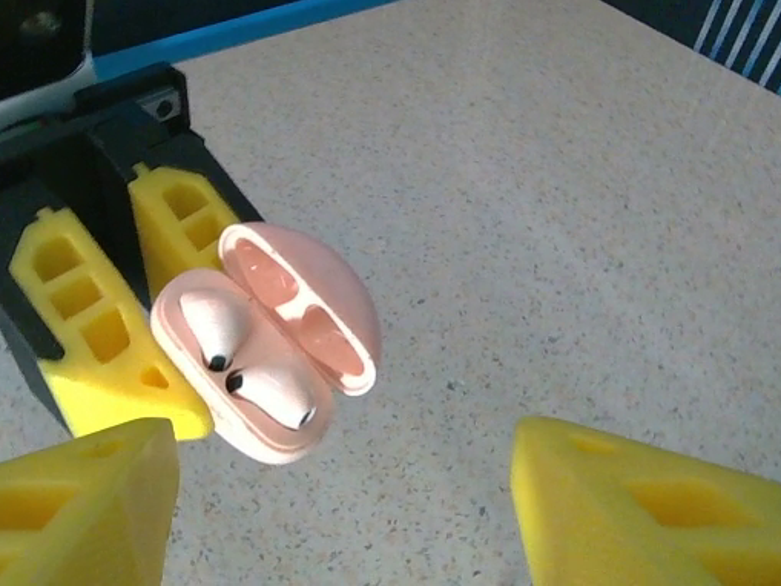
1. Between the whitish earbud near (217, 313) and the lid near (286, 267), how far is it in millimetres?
18mm
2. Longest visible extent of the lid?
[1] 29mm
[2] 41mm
[2]
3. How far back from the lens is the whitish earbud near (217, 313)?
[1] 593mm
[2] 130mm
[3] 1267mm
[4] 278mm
[2]
